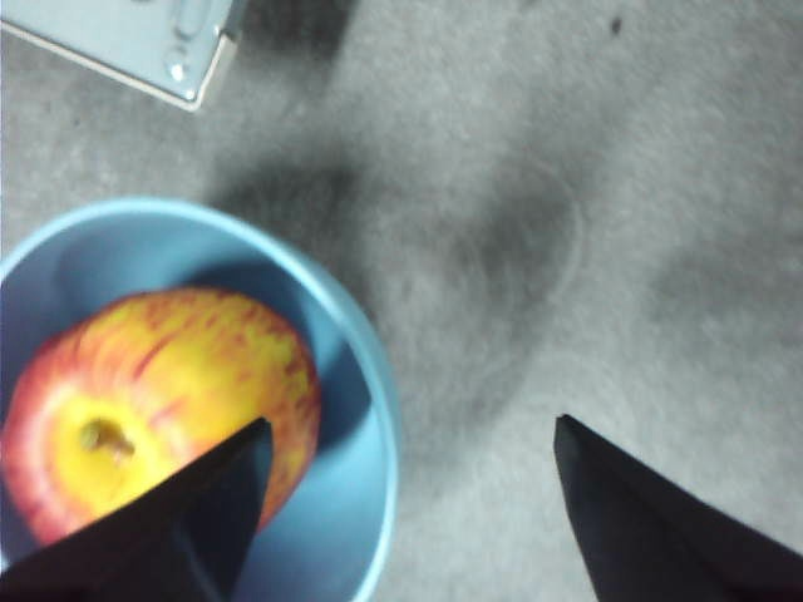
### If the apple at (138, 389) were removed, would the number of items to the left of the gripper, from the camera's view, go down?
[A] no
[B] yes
B

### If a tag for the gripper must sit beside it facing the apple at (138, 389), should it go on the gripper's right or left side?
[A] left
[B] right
A

